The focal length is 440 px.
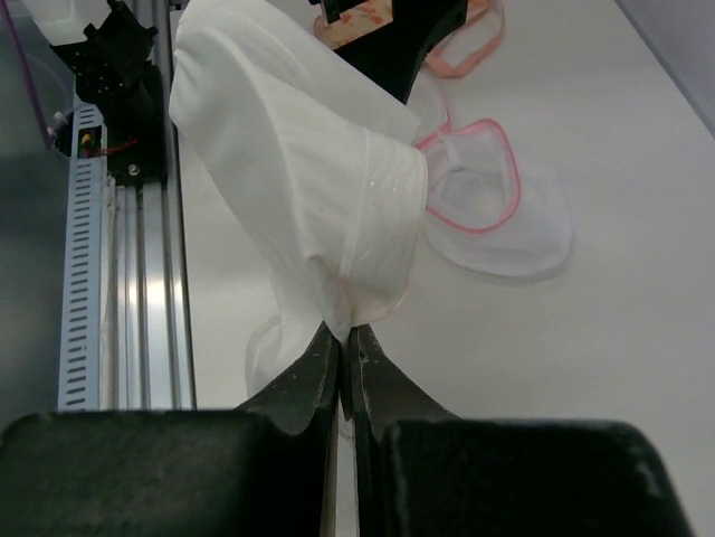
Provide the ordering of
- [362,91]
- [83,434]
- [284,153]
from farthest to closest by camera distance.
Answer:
[362,91], [284,153], [83,434]

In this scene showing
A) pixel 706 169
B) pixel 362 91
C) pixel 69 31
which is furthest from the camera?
pixel 706 169

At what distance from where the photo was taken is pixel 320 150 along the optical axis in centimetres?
10.7

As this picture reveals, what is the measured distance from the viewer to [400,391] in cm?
9.0

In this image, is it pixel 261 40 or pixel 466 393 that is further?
pixel 466 393

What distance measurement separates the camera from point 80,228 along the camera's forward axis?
50.8 cm

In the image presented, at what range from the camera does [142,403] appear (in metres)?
0.427

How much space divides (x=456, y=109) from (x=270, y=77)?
0.540m

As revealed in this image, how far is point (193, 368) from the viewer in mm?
447

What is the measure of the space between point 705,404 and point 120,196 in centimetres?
68.4

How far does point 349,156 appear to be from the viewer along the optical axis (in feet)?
0.350

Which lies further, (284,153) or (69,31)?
(69,31)

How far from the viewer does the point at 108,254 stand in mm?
493

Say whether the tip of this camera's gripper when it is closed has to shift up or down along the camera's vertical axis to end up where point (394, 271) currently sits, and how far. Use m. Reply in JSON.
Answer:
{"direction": "up", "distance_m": 0.020}

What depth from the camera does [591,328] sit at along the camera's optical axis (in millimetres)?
466

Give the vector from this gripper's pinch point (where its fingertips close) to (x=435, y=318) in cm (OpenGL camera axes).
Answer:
(8.7, -2.9, -32.0)

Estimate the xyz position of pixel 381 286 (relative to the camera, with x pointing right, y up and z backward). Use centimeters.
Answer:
(0.6, -0.4, -11.7)

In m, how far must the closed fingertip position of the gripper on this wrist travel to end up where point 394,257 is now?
0.045

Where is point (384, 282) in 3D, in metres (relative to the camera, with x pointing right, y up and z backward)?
(0.007, -0.003, -0.116)

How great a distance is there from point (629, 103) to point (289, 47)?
657 mm

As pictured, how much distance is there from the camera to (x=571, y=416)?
427 millimetres

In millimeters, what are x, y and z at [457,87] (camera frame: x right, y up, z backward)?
(141, 260, -615)

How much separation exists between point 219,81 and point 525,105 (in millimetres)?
581

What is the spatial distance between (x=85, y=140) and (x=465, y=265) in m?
0.506

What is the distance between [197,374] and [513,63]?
600 mm

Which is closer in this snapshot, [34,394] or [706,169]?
[34,394]

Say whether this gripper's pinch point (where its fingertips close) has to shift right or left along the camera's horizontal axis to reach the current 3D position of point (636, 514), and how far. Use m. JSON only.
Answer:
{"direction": "right", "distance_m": 0.023}
